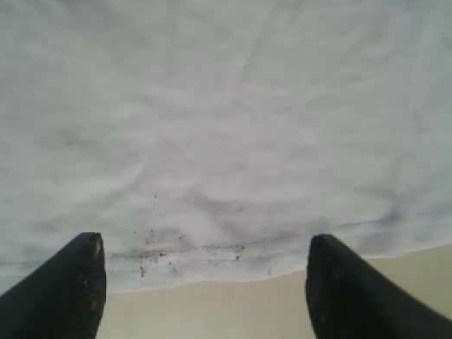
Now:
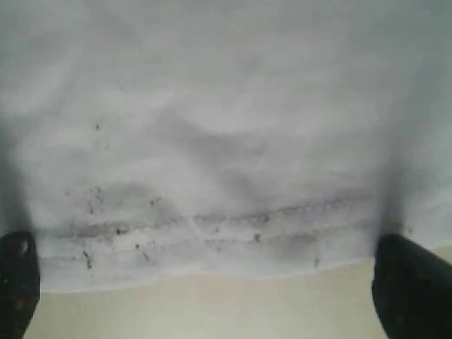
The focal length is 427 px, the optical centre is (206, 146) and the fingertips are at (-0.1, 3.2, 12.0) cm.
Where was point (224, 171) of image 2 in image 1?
[221, 221]
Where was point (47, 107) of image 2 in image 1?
[129, 186]
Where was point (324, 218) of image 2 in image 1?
[273, 248]
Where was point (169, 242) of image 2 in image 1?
[188, 260]
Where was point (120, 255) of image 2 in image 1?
[160, 268]
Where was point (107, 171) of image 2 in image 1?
[157, 220]
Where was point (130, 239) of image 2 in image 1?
[167, 259]
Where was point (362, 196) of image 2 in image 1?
[294, 235]
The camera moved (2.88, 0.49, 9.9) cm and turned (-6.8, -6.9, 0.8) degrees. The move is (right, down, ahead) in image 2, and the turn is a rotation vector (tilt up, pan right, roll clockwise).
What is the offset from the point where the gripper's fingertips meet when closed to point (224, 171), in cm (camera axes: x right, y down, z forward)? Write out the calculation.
In image 1: (221, 221)
Lens distortion: small
Corrected for the turn = (221, 221) rotated by (6.8, 6.9, -0.8) degrees = (273, 170)
Disparity in x = 273 - 224 = 49 px
Pixels from centre = 273 - 206 = 67 px
Depth = (focal length * move right - pixels from centre * move ahead) / disparity = (427 * 2.88 - 67 * 9.9) / 49 = (1229.76 - 663.3) / 49 = 566.46 / 49 = 11.6 cm
Right of the camera = (x - centre x) * depth / focal length = (224 - 206) * 11.6 / 427 = 0.5 cm
Down from the camera = (y - centre y) * depth / focal length = (171 - 146) * 11.6 / 427 = 0.7 cm
From the fingertips = (right, down, depth) - fingertips = (0.5, 0.7, 11.6) - (-0.1, 3.2, 12.0) = (0.6, -2.5, -0.4) cm
Would closing now pinch that exact spot? no
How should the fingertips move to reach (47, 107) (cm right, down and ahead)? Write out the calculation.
In image 1: (129, 186)
Lens distortion: small
Corrected for the turn = (129, 186) rotated by (6.8, 6.9, -0.8) degrees = (182, 136)
Disparity in x = 182 - 47 = 135 px
Pixels from centre = 182 - 206 = -24 px
Depth = (focal length * move right - pixels from centre * move ahead) / disparity = (427 * 2.88 - (-24) * 9.9) / 135 = (1229.76 - (-237.6)) / 135 = 1467.36 / 135 = 10.9 cm
Right of the camera = (x - centre x) * depth / focal length = (47 - 206) * 10.9 / 427 = -4.1 cm
Down from the camera = (y - centre y) * depth / focal length = (107 - 146) * 10.9 / 427 = -1.0 cm
From the fingertips = (right, down, depth) - fingertips = (-4.1, -1.0, 10.9) - (-0.1, 3.2, 12.0) = (-4.0, -4.2, -1.1) cm
Would closing now pinch that exact spot? no
